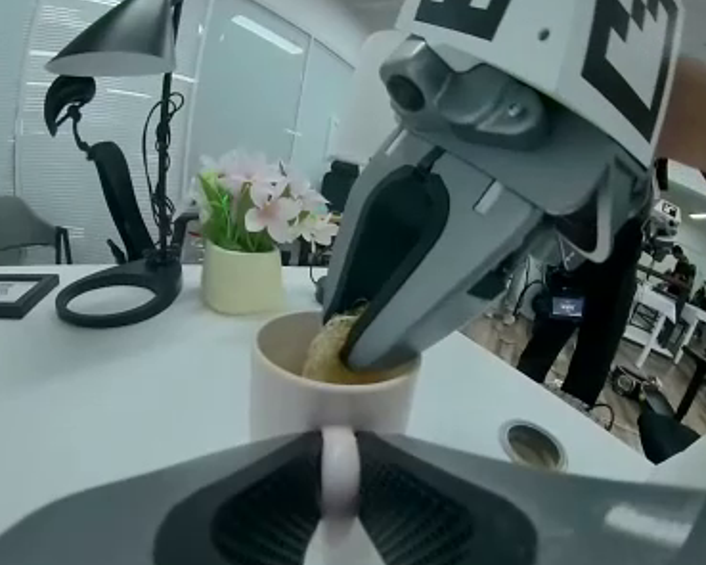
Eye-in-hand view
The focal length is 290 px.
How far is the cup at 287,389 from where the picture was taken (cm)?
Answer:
11.2 centimetres
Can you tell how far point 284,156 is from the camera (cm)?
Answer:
255.5 centimetres
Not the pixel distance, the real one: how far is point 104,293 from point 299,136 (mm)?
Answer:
2743 millimetres
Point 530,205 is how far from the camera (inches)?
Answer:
3.2 inches
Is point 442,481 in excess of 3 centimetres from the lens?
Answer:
yes
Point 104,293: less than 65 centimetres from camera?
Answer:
yes
